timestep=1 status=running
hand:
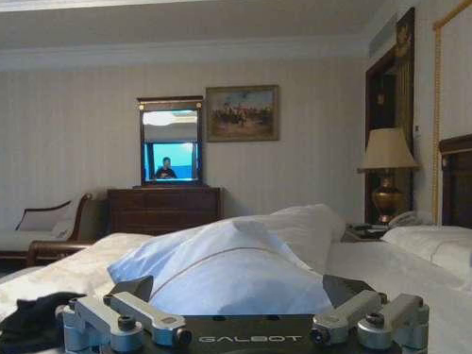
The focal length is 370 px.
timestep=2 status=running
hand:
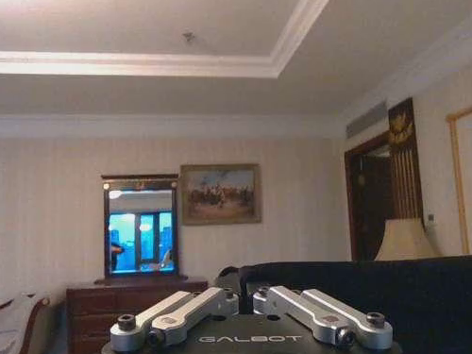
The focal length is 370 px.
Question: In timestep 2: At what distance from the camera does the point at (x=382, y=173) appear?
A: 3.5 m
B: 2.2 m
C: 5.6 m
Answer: A

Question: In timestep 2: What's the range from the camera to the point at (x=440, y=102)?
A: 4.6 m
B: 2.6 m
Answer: B

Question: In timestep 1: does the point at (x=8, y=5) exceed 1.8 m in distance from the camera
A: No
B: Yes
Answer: B

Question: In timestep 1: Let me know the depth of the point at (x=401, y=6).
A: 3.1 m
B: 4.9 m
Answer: A

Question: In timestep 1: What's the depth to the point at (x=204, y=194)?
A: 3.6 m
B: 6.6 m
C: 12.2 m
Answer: A

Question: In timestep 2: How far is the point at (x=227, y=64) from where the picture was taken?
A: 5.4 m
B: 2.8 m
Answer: B

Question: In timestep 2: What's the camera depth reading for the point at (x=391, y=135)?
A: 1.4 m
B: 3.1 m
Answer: B

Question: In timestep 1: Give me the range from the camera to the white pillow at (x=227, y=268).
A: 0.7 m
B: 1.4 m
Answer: A

